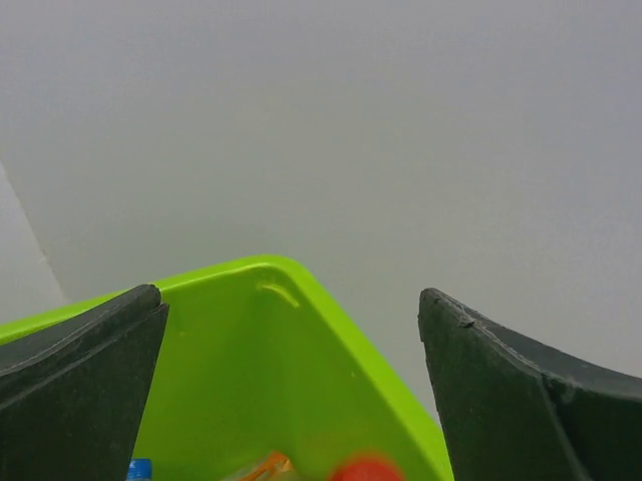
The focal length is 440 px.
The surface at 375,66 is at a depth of 0.37 meters.
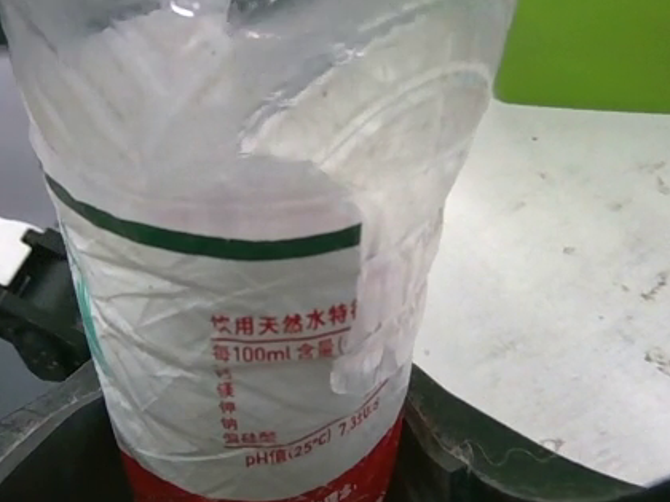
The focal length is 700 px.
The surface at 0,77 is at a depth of 0.65 meters.
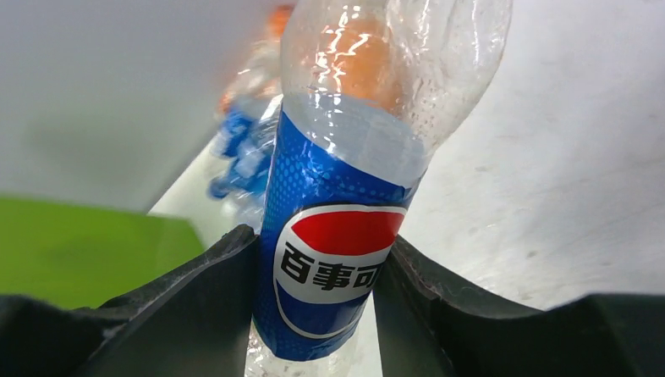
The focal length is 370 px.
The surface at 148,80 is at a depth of 0.50 meters.
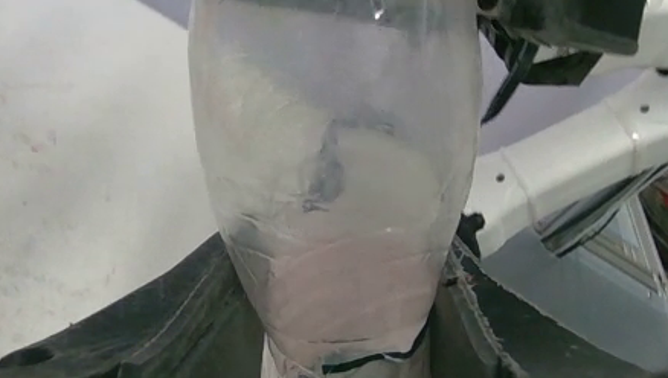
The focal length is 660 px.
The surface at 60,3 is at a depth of 0.64 meters.
